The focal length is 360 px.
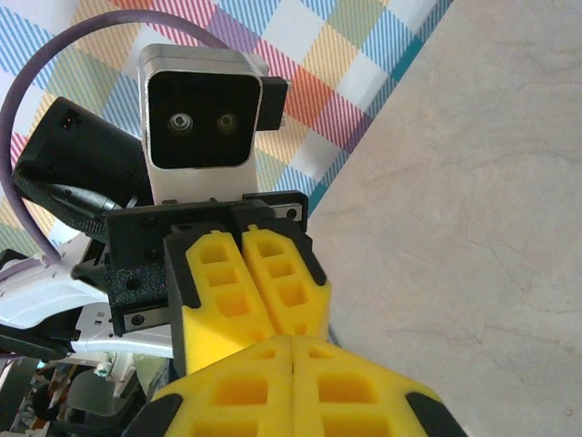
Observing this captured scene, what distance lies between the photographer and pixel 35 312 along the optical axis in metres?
0.355

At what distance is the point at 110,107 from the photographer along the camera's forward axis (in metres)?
0.615

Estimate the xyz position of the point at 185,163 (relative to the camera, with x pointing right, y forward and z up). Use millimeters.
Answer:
(-43, 153, 24)

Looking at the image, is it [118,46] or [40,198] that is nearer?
[40,198]

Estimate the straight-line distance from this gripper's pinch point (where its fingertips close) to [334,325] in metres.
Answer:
0.488

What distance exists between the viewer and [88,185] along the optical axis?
0.201 meters

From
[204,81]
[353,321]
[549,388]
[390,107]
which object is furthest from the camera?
[390,107]

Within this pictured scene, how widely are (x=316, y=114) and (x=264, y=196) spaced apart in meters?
0.580

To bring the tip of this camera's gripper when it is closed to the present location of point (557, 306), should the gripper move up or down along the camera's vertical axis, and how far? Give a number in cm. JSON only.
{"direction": "down", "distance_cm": 4.4}

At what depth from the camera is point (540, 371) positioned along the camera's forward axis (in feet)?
1.028

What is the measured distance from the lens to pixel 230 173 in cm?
16.4

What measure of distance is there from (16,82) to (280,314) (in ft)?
0.689

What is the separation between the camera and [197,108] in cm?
13.5

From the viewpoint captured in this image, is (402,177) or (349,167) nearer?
(402,177)

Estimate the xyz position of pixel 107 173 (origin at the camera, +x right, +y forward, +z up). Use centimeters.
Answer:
(-10.3, 20.4, 2.7)

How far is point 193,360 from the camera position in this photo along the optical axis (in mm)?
114

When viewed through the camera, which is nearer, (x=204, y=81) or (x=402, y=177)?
(x=204, y=81)

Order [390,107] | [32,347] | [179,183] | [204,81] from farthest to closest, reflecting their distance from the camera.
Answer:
[390,107] → [32,347] → [179,183] → [204,81]

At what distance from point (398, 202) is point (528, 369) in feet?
0.919

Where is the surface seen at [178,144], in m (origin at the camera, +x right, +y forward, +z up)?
(-0.044, 0.144, 0.030)

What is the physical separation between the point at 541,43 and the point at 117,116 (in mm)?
644

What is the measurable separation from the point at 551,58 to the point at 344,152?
15.93 inches

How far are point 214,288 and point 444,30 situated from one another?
67.8 centimetres

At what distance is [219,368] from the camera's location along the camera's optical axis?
0.073m

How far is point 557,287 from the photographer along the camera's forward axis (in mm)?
328

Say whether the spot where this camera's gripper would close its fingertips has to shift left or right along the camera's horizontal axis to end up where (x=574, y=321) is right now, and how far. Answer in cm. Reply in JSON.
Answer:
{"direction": "right", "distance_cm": 24.9}

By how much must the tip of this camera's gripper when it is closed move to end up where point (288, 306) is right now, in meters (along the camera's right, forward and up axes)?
(-0.001, 0.034, 0.004)
